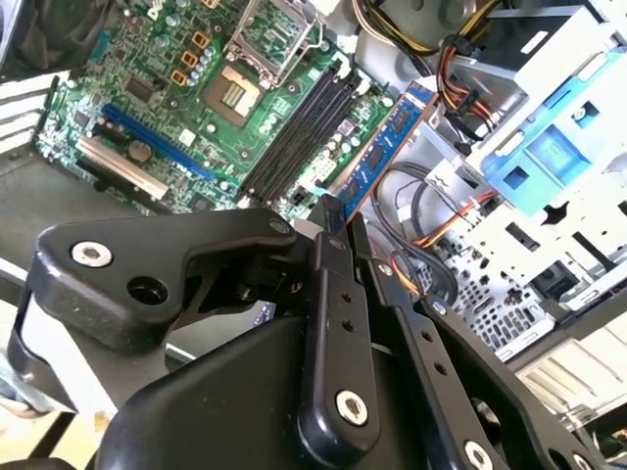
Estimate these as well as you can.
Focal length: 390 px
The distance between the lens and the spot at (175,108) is 344 mm.
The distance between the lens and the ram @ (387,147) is 146 mm.
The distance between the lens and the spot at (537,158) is 212 mm.
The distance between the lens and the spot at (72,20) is 234 mm.
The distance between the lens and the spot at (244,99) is 338 mm.
